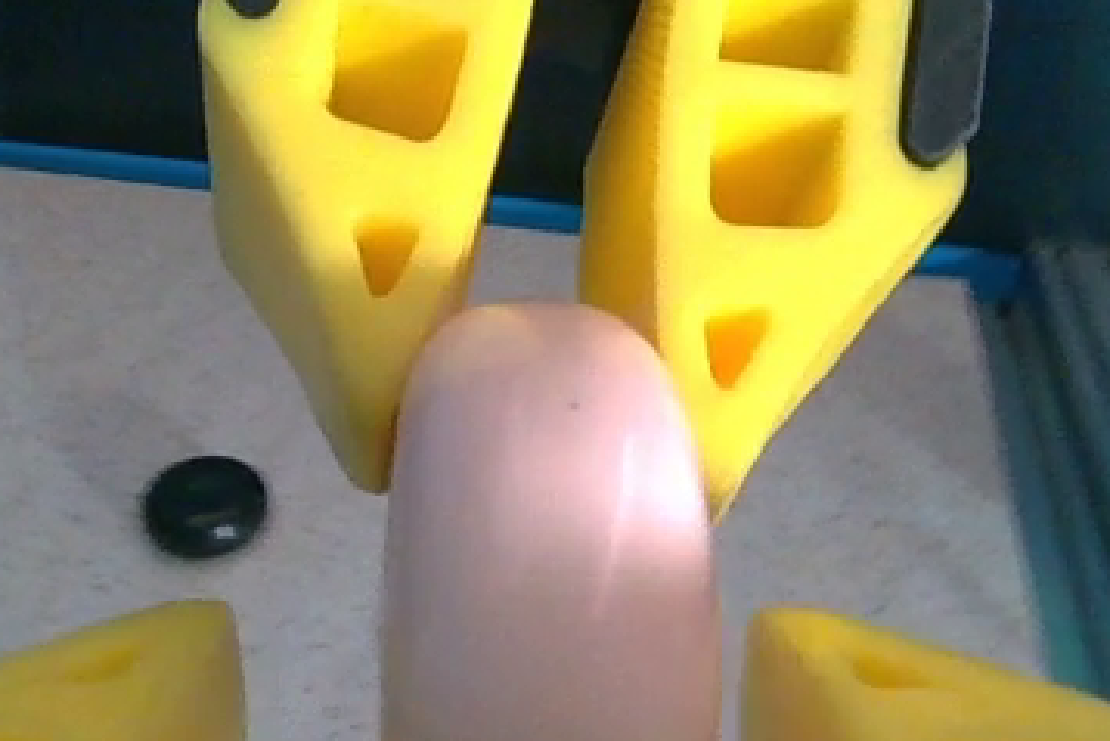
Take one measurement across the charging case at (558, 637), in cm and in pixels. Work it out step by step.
Physical size ≈ 2.0 cm
Edges: (382, 637), (720, 637)
Size in the image = 720 − 382 = 338 px
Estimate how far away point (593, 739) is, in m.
0.064
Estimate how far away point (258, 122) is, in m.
0.090
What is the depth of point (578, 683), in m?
0.064
